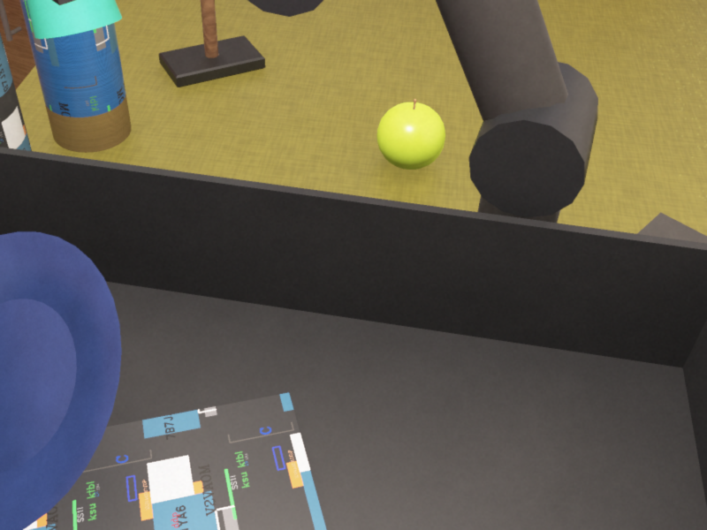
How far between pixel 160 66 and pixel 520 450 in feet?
1.96

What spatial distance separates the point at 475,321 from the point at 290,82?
15.95 inches

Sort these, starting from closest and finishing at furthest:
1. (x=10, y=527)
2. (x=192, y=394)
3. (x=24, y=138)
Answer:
(x=10, y=527), (x=192, y=394), (x=24, y=138)

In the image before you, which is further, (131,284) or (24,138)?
(24,138)

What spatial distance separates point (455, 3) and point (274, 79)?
42.9 cm

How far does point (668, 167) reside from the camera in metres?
0.82

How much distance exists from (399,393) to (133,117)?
0.43 metres

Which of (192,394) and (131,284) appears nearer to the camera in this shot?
(192,394)

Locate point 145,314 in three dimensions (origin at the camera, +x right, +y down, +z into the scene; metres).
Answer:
(-0.162, 0.038, 0.641)

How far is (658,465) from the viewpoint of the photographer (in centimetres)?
56.1

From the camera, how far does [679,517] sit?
53.3 cm

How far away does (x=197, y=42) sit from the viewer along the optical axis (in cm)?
96.3

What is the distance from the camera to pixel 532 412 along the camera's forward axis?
588 millimetres

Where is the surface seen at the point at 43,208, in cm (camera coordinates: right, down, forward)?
(-23.4, -4.2, 62.1)

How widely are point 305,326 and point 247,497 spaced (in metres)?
0.16

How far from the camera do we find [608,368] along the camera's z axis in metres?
0.62

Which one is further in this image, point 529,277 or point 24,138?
point 24,138

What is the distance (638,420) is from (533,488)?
0.339 ft

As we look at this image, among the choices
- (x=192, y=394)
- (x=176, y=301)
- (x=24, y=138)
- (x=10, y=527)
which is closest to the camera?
(x=10, y=527)

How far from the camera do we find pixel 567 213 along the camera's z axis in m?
0.76

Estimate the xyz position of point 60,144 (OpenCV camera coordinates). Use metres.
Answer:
(-0.285, -0.117, 0.799)

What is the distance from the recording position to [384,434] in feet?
1.87

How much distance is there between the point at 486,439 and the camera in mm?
570
